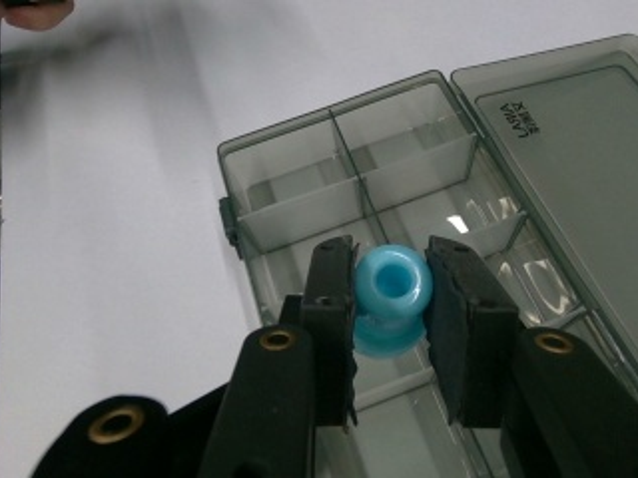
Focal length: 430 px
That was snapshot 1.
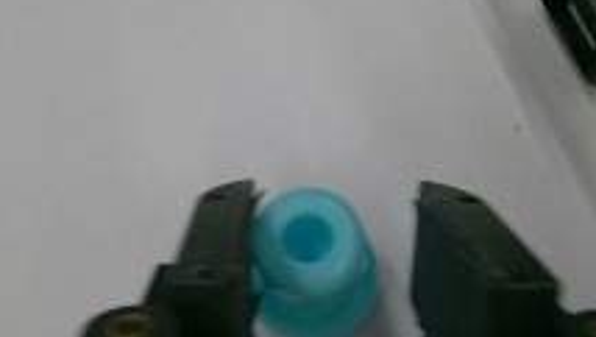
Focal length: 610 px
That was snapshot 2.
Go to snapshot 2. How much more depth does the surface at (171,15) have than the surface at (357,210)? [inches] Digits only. 0.9
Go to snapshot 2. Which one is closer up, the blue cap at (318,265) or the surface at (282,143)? blue cap at (318,265)
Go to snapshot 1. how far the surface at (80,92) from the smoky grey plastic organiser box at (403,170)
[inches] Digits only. 10.2
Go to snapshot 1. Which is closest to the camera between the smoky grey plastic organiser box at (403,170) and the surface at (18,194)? smoky grey plastic organiser box at (403,170)
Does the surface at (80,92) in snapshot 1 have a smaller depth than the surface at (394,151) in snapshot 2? no
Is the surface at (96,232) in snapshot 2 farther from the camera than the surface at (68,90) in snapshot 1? no
